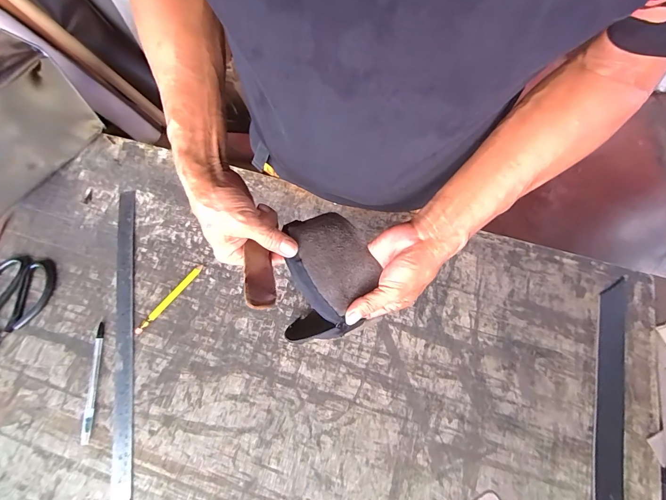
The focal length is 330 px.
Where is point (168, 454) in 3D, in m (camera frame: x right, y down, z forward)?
(-0.209, 0.259, 0.436)

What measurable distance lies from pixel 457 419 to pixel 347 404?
14.1cm

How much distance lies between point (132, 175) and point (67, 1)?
122.0 centimetres

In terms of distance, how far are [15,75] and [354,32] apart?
1.694ft

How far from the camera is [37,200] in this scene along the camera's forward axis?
0.547 m

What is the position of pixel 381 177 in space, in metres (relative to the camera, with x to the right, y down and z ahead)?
(0.047, -0.073, 0.326)

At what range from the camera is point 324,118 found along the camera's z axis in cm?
26.3

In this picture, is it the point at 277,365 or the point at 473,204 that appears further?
the point at 277,365

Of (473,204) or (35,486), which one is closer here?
(473,204)

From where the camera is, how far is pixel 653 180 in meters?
1.592

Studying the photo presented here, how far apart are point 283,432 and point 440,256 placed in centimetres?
30.3

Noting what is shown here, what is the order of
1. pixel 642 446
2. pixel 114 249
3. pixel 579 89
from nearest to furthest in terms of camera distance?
pixel 579 89
pixel 642 446
pixel 114 249

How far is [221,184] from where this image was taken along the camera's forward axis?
1.073ft

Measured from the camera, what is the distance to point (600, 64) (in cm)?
27.8

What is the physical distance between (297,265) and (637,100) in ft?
1.095

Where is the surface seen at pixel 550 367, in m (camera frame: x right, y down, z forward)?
(0.284, 0.152, 0.449)

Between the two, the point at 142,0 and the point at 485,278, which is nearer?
the point at 142,0

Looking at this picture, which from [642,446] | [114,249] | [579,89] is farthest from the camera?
[114,249]

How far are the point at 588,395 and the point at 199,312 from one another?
531 millimetres

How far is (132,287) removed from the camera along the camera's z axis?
49.8 cm

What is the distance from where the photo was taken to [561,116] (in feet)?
0.967

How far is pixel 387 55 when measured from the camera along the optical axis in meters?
0.207

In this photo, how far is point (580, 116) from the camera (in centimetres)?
28.7
